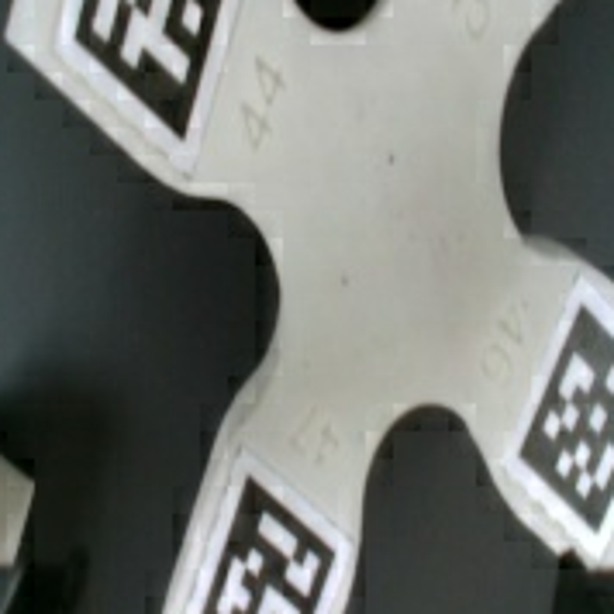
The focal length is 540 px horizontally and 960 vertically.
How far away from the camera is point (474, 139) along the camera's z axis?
9.3cm

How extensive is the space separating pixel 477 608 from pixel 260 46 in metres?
0.12

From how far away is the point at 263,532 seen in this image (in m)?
0.10

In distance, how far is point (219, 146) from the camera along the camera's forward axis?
92mm

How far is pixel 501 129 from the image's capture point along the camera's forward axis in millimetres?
135

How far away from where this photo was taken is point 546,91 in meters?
0.13

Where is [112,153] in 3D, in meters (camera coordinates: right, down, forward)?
(-0.047, -0.021, 0.130)

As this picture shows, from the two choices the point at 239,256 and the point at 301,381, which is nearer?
the point at 301,381

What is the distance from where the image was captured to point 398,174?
0.308ft

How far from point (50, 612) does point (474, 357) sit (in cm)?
7.2

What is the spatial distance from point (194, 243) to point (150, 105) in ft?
0.15

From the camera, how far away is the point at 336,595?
0.11 metres

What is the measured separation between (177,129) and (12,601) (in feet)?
0.15

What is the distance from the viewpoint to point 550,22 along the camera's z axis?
0.13 metres

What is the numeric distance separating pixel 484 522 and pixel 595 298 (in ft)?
0.22

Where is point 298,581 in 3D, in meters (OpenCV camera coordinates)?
(-0.002, 0.030, 0.105)

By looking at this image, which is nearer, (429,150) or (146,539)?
(429,150)

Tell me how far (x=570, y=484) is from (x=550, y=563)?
0.06 meters

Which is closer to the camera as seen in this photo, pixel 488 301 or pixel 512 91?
pixel 488 301

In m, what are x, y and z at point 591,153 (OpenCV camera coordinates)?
(0.070, -0.021, 0.137)

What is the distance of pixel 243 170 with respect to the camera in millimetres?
93
